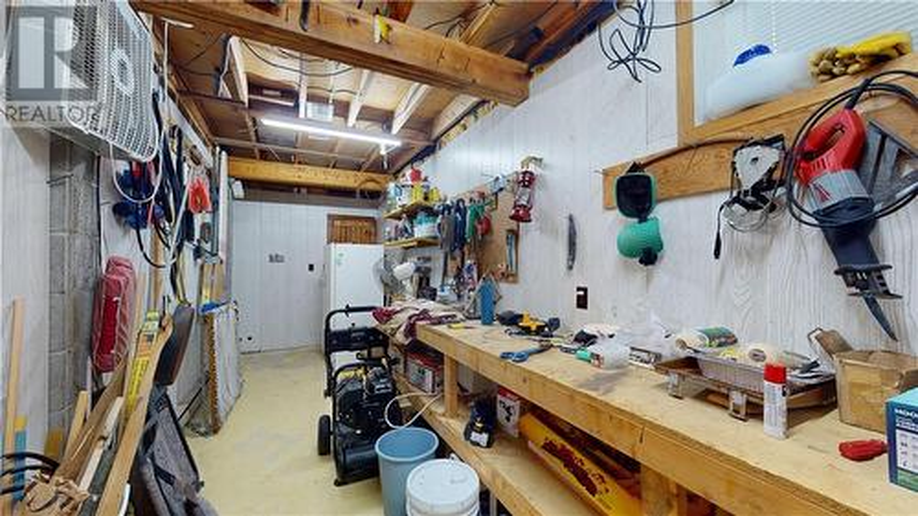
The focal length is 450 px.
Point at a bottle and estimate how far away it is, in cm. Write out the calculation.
Pixel: (775, 401)
Edge pixels: (775, 364), (777, 437)
Size in pixels = sqrt((777 - 775)**2 + (437 - 364)**2) = 73 px
True size ~ 17.7 cm
Depth = focal length * true size / size in pixels = 450 * 17.7 / 73 = 109.1 cm
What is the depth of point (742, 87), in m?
1.49
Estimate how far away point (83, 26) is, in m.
1.42
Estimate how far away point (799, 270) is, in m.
1.40
